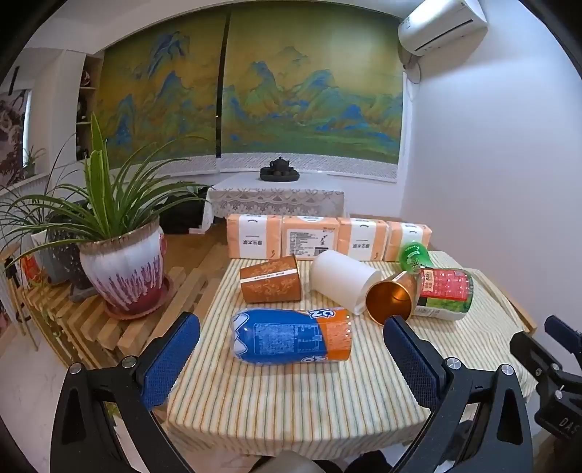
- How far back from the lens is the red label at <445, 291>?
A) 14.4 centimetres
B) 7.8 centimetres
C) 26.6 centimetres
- C)
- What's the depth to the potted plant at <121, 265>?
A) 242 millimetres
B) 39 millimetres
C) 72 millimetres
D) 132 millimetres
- A)
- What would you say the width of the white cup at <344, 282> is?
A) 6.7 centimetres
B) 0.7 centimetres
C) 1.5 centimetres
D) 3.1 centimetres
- A)
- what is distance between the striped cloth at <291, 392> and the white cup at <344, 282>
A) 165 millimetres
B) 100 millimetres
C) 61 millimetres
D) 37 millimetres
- A)
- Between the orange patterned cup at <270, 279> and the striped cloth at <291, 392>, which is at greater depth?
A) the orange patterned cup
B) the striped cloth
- A)
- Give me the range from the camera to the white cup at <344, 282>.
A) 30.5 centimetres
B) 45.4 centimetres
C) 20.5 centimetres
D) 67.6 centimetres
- A)
